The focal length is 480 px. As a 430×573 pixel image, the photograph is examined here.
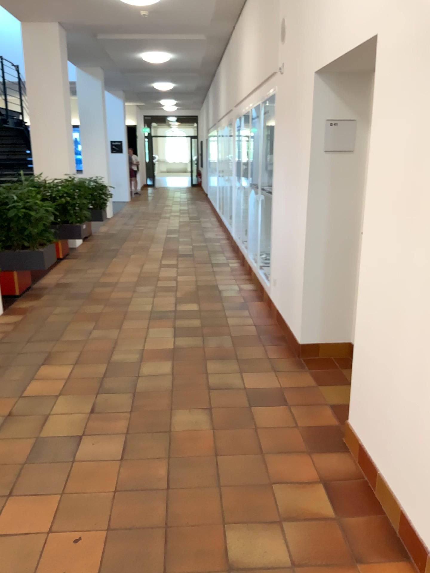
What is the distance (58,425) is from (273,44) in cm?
408

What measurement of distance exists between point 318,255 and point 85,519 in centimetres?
237

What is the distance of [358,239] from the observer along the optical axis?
365 centimetres

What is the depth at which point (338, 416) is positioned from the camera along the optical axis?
9.64ft

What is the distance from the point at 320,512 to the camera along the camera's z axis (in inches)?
85.0

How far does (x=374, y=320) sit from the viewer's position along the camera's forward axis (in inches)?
88.2

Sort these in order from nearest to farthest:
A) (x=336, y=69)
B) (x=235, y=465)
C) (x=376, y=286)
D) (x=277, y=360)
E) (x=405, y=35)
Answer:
(x=405, y=35) → (x=376, y=286) → (x=235, y=465) → (x=336, y=69) → (x=277, y=360)

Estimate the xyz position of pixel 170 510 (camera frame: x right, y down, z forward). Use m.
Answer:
(-0.20, 1.05, 2.18)

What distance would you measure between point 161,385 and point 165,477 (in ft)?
3.33

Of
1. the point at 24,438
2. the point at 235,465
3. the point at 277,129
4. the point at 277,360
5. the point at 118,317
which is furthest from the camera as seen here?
the point at 118,317

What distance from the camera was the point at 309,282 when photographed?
366cm

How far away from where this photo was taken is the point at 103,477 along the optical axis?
2410 millimetres

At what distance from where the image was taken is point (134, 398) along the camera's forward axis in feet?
10.5

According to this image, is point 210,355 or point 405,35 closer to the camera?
point 405,35

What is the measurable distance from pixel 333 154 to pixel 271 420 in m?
1.91

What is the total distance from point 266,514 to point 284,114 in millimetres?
3213

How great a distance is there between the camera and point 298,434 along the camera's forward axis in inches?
109

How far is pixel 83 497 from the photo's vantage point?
7.44 feet

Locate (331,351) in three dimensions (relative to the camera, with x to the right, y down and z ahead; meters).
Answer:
(0.95, 0.58, 3.87)

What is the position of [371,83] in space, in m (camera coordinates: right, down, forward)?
(1.08, -1.35, 3.27)

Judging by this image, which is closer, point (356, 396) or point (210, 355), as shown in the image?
point (356, 396)

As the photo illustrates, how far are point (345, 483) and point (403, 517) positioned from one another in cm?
38

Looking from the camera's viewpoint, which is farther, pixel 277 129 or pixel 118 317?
pixel 118 317
